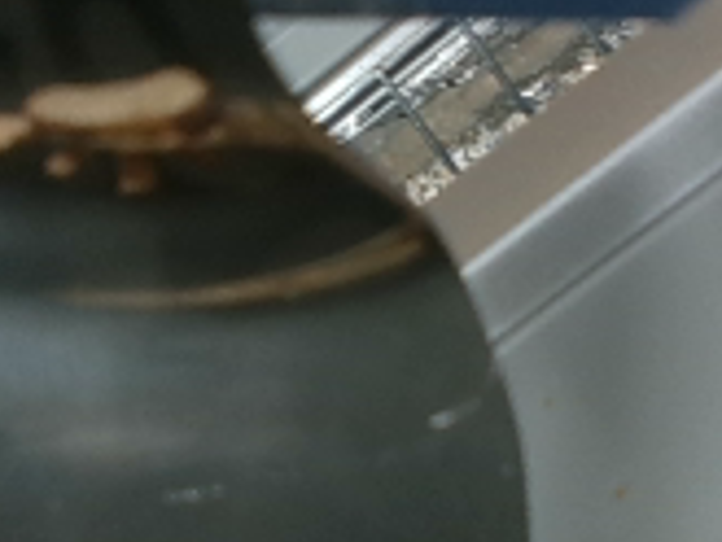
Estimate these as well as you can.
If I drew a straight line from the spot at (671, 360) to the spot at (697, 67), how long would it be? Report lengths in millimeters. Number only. 33
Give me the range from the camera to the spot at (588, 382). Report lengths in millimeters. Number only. 151
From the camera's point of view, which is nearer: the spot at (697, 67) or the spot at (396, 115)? spot at (697, 67)
